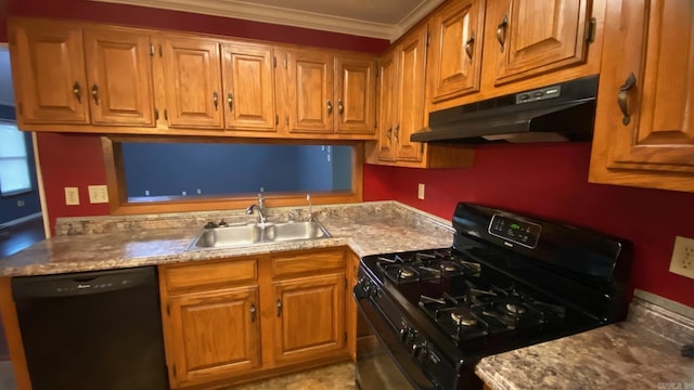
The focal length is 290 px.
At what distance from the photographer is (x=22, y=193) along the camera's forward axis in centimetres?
604

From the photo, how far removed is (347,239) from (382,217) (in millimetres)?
746

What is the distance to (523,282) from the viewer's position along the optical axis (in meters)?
1.27

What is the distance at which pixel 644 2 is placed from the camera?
0.70 meters

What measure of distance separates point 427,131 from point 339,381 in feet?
5.48

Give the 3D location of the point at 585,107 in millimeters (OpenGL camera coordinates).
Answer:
(686, 252, -843)

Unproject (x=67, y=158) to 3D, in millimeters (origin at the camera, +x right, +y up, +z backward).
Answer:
(-1839, 239, -1927)

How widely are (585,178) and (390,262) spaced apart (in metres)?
0.89

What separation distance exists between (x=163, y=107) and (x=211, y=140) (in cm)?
42

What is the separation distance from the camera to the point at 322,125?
7.02 feet

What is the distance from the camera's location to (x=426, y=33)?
159cm

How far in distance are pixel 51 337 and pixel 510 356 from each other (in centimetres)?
209

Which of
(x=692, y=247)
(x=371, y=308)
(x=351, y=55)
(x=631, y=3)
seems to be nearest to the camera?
(x=631, y=3)

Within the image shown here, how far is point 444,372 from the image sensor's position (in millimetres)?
852

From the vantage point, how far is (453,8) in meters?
1.38

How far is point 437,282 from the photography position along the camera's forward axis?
4.31ft

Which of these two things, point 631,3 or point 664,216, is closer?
point 631,3

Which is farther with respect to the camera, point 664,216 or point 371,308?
point 371,308

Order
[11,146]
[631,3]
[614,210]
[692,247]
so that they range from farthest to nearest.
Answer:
[11,146]
[614,210]
[692,247]
[631,3]

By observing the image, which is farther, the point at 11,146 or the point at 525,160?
the point at 11,146

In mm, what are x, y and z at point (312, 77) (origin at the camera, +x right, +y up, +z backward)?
(-242, 833, -2072)

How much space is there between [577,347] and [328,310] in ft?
4.59

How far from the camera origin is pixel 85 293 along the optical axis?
1480 millimetres
